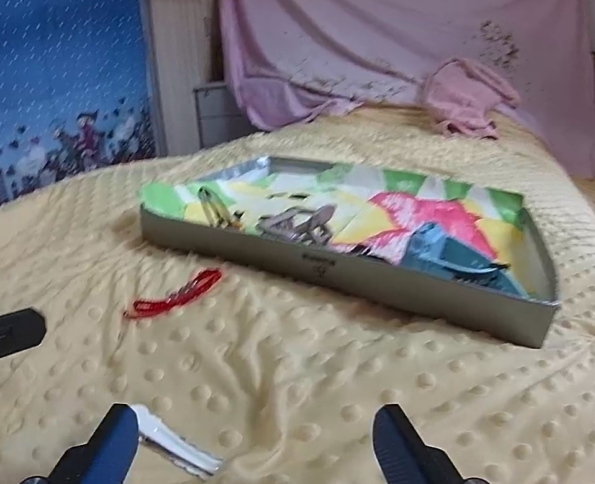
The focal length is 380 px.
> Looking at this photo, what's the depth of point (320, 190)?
47.4 centimetres.
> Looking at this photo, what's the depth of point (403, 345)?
20.4 centimetres.
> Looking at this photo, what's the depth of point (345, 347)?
20.6 centimetres.
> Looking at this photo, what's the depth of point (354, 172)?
48.0 centimetres.
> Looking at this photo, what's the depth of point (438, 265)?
24.5 centimetres.
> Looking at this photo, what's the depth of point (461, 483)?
6.6 centimetres.
